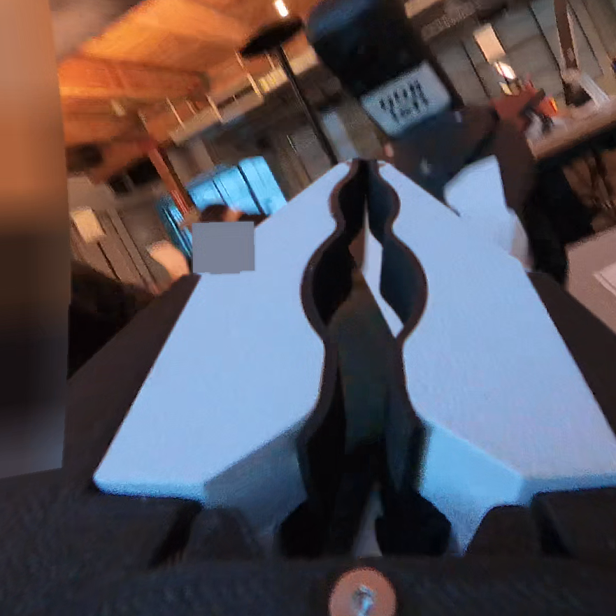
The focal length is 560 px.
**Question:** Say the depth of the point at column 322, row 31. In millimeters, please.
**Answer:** Approximately 235 millimeters

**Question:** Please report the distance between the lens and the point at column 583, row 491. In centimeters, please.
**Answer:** Approximately 6.5 centimeters

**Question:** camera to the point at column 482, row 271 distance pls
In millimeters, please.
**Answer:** Approximately 93 millimeters

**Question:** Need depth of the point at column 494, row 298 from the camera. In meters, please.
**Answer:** Approximately 0.088 meters

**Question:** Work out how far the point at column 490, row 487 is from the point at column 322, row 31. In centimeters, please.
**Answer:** Approximately 22.2 centimeters

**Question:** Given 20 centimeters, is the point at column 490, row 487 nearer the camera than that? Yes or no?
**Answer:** Yes

